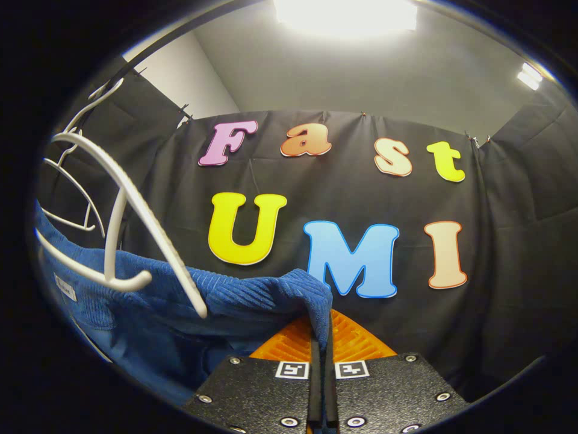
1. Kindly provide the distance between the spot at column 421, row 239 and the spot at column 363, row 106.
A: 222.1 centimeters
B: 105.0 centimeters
A
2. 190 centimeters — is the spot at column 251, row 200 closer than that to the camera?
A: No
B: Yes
B
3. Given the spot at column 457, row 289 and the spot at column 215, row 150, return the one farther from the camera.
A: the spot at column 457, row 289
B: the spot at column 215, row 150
B
